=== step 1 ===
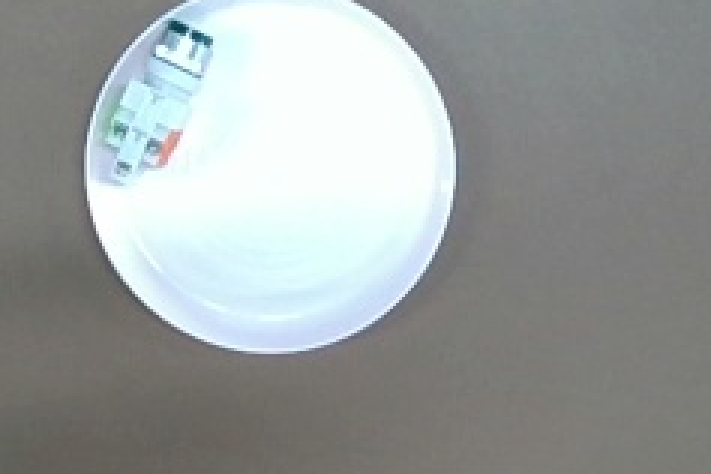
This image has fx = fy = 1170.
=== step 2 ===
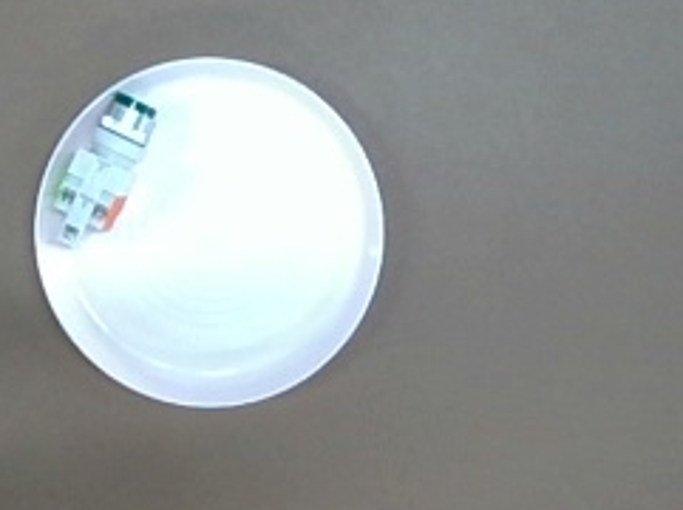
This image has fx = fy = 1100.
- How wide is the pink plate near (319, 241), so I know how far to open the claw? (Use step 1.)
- ~7.3in
